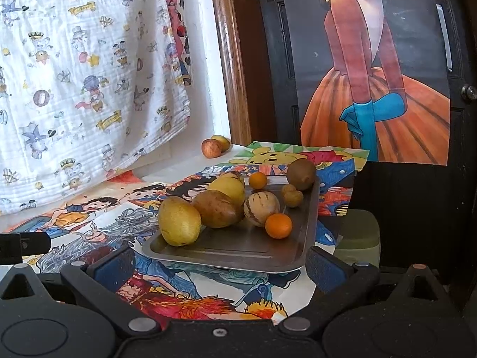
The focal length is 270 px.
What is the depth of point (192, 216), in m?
0.328
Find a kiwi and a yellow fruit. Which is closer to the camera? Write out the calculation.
Kiwi: at (302, 171), depth ≈ 43.6 cm
Yellow fruit: at (178, 218), depth ≈ 32.4 cm
Comparison: 32.4 < 43.6
Closer to the camera: yellow fruit
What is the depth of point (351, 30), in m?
0.739
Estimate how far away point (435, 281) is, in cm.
6.5
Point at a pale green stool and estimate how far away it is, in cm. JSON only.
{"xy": [359, 244], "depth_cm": 72.2}
